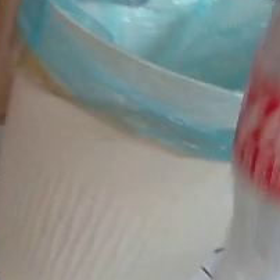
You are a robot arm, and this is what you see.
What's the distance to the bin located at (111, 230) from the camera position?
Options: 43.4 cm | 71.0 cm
43.4 cm
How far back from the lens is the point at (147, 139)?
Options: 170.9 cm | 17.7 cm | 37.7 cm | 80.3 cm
37.7 cm
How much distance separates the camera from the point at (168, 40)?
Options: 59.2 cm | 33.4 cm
59.2 cm
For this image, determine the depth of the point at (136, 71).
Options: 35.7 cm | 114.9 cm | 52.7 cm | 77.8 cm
35.7 cm
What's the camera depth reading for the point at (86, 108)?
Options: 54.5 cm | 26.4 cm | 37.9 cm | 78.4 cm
37.9 cm
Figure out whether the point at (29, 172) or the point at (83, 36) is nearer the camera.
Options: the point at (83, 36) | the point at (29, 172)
the point at (83, 36)
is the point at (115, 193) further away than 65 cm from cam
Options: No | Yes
No
